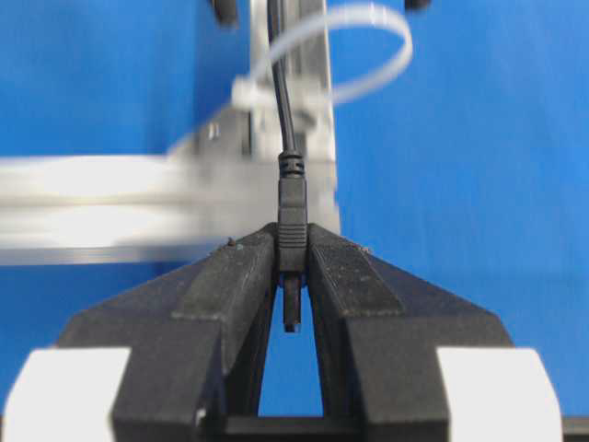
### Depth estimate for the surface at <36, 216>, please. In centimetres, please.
19.0 cm

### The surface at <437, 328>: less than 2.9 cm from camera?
No

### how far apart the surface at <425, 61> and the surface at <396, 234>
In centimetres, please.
7.9 cm

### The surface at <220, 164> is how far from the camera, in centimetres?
19.9 cm

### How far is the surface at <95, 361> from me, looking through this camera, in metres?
0.068 m

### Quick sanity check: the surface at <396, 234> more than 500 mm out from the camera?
No

